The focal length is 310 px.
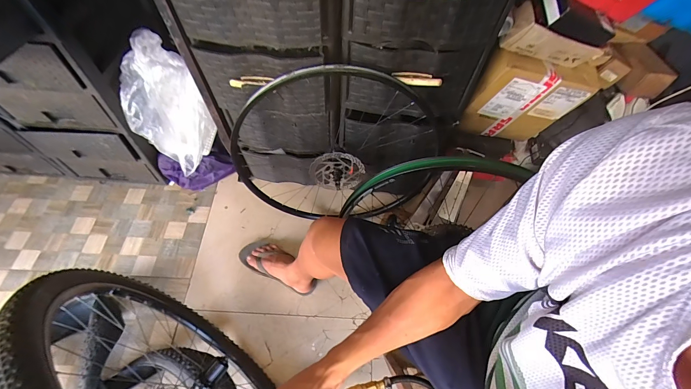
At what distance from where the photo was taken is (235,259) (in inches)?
42.68

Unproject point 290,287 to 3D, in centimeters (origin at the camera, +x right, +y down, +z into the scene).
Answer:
(-17.9, 30.4, 101.8)

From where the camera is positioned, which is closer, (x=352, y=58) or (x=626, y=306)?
(x=626, y=306)

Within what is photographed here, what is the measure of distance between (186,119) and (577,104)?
1125 millimetres

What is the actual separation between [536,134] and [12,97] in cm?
154.0

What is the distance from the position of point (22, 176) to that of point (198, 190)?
2.276 feet

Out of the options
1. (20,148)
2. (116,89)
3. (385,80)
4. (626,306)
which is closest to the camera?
(626,306)

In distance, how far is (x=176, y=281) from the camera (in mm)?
1025

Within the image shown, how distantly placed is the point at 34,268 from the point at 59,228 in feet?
0.472

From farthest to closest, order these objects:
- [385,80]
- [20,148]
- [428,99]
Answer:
[20,148] > [428,99] > [385,80]

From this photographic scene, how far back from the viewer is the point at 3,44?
2.172 ft

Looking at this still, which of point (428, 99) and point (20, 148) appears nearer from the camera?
point (428, 99)

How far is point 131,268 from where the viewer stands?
41.07 inches

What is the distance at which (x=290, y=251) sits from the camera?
1085mm

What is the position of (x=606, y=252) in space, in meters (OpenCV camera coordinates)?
(0.188, 0.042, 0.225)

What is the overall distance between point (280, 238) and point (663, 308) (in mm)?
1035

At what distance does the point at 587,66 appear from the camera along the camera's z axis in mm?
826

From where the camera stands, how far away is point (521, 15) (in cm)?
71.3

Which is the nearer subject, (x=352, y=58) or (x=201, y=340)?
(x=352, y=58)

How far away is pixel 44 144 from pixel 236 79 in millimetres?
776

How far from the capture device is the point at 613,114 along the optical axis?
921 millimetres

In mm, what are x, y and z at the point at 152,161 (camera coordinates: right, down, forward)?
(-671, -114, 1083)

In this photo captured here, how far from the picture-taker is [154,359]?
82.3cm
